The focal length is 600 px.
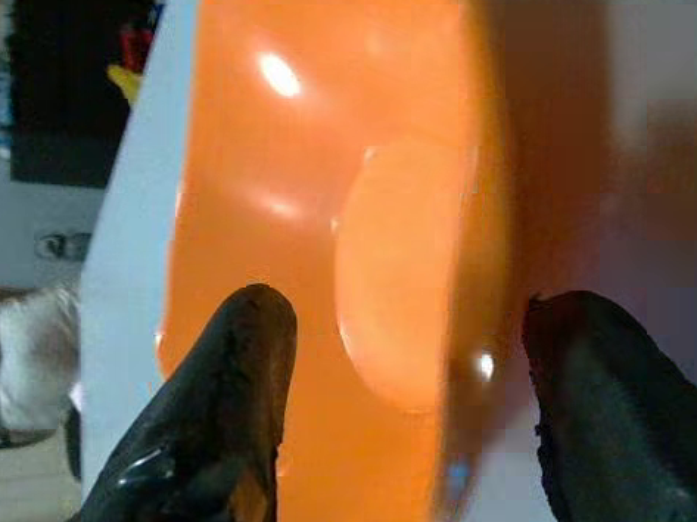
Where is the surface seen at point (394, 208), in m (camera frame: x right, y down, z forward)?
(0.015, -0.017, 0.194)

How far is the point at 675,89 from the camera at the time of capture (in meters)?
0.109

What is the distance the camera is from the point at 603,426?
69mm

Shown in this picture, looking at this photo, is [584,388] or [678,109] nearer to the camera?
[584,388]

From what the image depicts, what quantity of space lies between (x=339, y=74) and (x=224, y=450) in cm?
15.6

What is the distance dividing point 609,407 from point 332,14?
15.1 cm

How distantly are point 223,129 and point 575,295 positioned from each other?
165mm

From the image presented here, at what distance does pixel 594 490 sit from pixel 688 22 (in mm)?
87

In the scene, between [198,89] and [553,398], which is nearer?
[553,398]

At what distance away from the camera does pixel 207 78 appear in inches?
8.44

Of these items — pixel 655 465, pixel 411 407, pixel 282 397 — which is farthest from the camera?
pixel 411 407

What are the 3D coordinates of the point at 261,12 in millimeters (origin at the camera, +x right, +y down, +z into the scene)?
(-29, -82, 198)

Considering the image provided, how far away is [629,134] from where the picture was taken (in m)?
0.114

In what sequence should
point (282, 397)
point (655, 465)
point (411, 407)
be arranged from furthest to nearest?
point (411, 407), point (282, 397), point (655, 465)

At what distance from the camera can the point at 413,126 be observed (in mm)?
185

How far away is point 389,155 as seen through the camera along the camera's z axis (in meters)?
0.197

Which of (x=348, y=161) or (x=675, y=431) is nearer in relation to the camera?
(x=675, y=431)

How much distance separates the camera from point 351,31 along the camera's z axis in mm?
184

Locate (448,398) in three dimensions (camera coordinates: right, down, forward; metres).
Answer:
(0.016, 0.022, 0.095)

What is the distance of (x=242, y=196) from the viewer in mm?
225

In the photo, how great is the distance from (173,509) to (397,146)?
0.496 ft

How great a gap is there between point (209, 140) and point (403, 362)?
108 millimetres

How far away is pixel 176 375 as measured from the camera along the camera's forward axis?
0.248 feet
